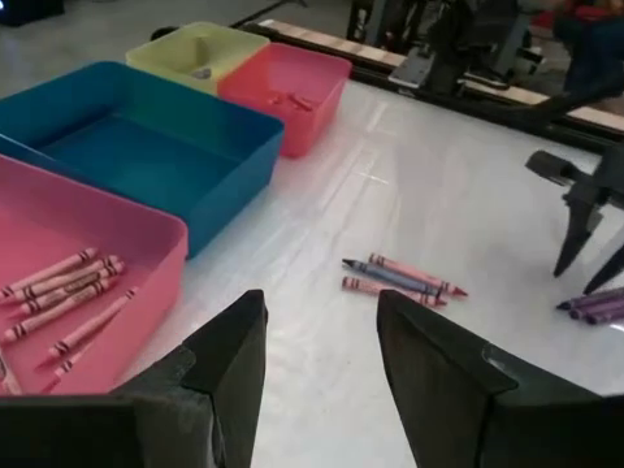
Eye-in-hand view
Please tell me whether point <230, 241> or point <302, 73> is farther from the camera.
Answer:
point <302, 73>
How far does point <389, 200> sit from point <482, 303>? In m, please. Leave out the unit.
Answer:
0.159
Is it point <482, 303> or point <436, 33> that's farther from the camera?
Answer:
point <436, 33>
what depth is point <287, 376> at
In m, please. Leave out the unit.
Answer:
0.305
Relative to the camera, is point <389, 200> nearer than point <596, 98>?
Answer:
yes
